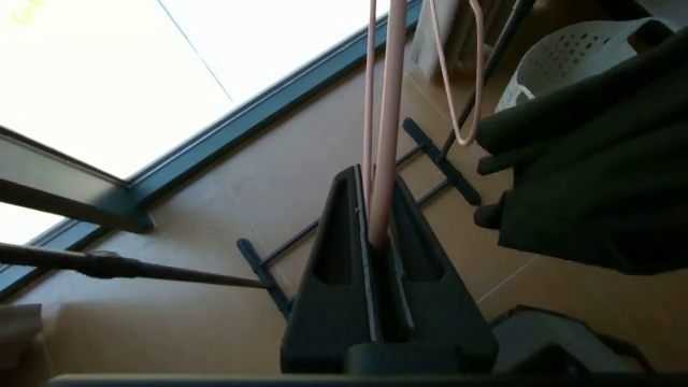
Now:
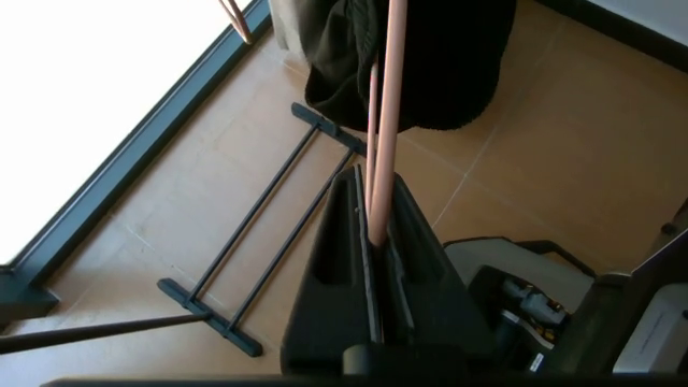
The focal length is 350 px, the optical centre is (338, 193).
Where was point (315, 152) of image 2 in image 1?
[413, 170]
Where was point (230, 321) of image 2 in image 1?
[289, 299]
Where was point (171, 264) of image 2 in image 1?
[252, 228]
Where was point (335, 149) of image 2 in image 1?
[433, 175]
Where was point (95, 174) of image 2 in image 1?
[213, 126]
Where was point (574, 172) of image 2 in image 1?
[679, 279]
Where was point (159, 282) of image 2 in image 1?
[239, 240]
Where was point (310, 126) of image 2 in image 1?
[416, 144]
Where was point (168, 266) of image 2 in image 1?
[249, 228]
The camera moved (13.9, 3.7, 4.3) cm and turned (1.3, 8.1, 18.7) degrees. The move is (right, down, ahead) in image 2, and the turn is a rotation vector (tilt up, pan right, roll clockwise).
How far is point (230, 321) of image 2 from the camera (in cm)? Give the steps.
Match in image 1: (289, 299)
Lens distortion: small
With the camera's turn undone = (289, 299) rotated by (-1.3, -8.1, -18.7) degrees = (277, 329)
Shift in x = 277 - 230 = 47 px
Pixels from centre = 277 - 338 = -61 px
Depth = (focal length · move right - pixels from centre · move ahead) / shift = (350 · 13.9 - (-61) · 4.3) / 47 = (4865 - (-262.3)) / 47 = 5127.3 / 47 = 109.1 cm
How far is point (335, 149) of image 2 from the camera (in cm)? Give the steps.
Match in image 1: (433, 175)
Lens distortion: small
With the camera's turn undone = (433, 175) rotated by (-1.3, -8.1, -18.7) degrees = (373, 162)
Shift in x = 373 - 335 = 38 px
Pixels from centre = 373 - 338 = 35 px
Depth = (focal length · move right - pixels from centre · move ahead) / shift = (350 · 13.9 - 35 · 4.3) / 38 = (4865 - 150.5) / 38 = 4714.5 / 38 = 124.1 cm
